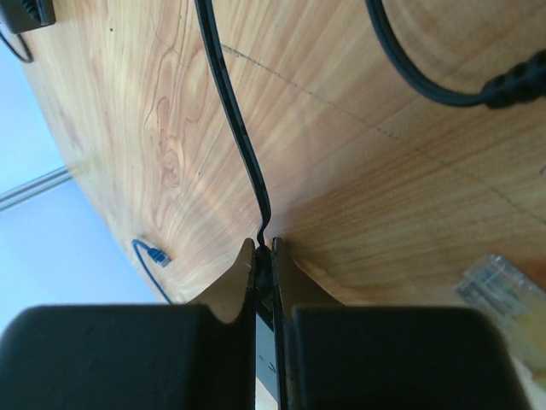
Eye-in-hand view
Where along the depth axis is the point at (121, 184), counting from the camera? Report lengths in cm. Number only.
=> 37.5
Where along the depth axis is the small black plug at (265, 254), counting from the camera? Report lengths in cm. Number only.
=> 13.8
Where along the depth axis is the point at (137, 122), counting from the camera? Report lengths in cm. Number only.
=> 21.4
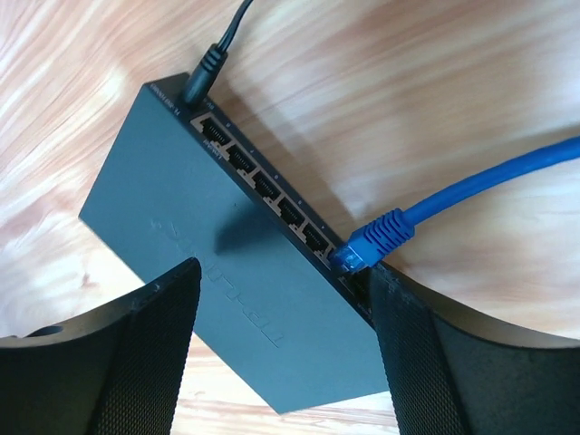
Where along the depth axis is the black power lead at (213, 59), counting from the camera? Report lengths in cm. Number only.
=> 12.2
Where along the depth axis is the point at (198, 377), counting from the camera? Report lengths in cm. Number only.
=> 27.6
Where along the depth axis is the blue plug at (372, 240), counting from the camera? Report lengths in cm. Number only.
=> 12.2
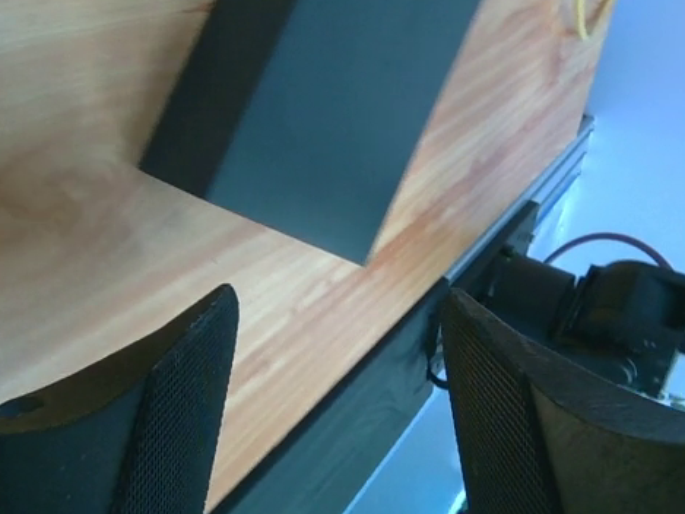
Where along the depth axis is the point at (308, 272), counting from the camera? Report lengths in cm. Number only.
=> 23.6
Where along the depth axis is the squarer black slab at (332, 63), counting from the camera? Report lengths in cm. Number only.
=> 15.4
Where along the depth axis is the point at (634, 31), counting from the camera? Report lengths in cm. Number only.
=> 59.2
